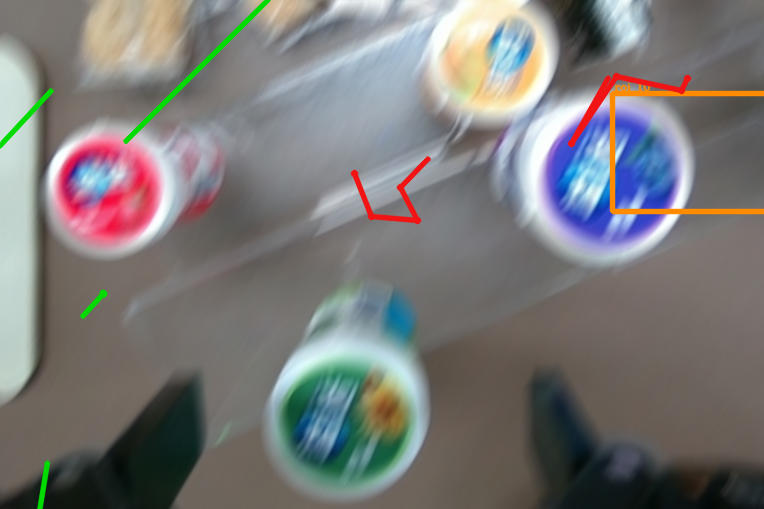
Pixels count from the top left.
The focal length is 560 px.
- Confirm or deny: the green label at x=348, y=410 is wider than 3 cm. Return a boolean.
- True
